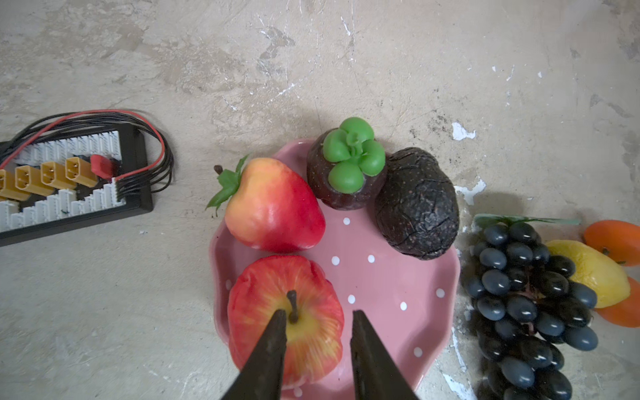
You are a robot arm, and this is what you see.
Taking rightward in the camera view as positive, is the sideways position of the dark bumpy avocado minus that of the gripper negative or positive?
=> Positive
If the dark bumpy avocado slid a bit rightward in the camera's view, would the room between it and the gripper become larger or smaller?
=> Larger
